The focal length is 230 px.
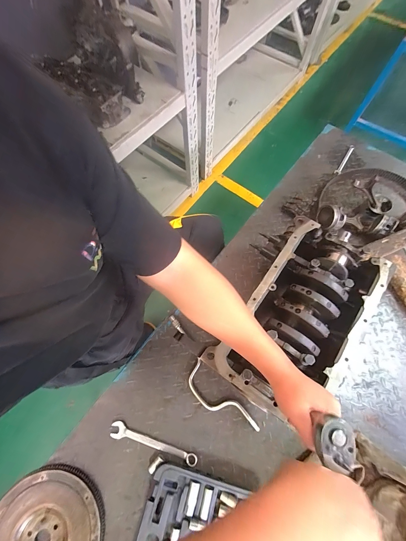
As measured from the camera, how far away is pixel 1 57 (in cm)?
17.5

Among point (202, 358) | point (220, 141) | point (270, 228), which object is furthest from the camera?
point (220, 141)

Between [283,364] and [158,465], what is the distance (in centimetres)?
50.3

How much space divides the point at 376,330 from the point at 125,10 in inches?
72.63

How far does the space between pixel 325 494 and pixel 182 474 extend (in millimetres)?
500

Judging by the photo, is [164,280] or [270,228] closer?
[164,280]

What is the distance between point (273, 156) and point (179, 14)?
1.142m

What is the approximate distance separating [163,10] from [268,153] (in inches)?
44.02

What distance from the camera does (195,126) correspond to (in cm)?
127.3

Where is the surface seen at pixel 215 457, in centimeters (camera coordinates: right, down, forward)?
(3.3, 50.2, 62.2)

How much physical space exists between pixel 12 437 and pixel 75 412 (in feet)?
0.887

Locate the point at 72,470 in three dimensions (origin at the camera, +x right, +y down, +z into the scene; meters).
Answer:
(-0.338, 0.518, 0.599)

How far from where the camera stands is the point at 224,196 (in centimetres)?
170.4

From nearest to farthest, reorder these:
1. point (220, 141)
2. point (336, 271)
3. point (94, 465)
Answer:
point (336, 271)
point (94, 465)
point (220, 141)

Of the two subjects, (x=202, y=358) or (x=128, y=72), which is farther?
(x=128, y=72)

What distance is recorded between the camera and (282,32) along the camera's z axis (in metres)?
2.036

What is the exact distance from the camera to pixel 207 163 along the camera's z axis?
5.200 ft

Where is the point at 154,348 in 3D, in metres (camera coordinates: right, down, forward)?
(-0.151, 0.242, 0.716)

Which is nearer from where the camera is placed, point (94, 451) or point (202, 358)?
point (202, 358)

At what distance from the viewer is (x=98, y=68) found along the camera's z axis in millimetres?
1014

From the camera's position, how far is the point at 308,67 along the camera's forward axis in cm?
209.5

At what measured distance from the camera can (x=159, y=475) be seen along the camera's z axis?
57.3cm

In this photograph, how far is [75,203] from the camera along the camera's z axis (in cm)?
23.1
